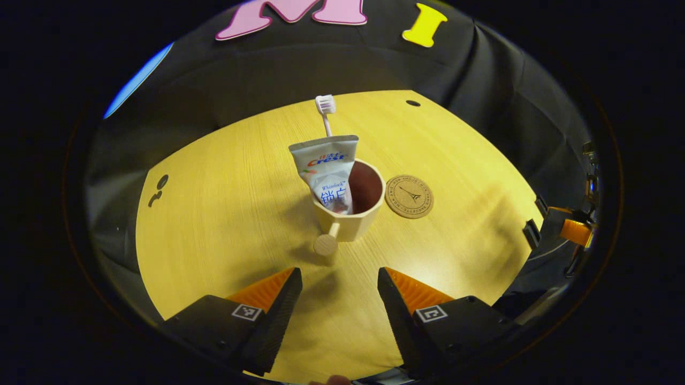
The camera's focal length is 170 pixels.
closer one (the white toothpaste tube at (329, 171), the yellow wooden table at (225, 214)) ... the white toothpaste tube
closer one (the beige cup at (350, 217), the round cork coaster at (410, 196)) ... the beige cup
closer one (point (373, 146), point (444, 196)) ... point (444, 196)
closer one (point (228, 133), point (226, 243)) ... point (226, 243)
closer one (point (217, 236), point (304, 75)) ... point (217, 236)
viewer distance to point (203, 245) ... 220 mm
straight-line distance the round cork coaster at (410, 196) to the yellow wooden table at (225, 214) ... 334 mm
